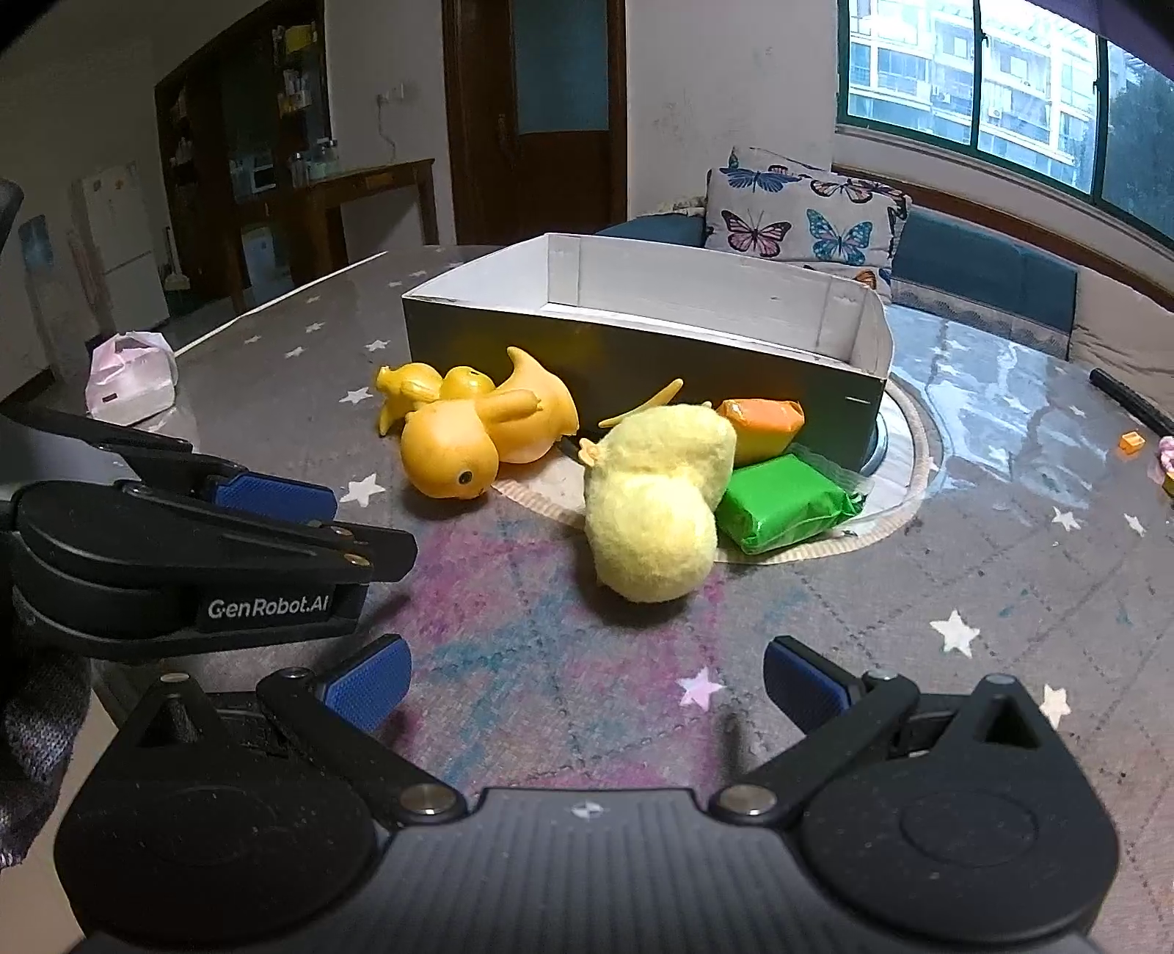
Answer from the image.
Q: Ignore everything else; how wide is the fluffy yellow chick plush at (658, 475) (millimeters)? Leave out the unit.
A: 53
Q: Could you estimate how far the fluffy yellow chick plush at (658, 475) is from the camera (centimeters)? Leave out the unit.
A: 19.9
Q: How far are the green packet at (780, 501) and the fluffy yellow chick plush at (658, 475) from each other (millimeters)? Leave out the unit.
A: 58
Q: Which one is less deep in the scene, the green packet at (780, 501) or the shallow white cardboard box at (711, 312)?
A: green packet
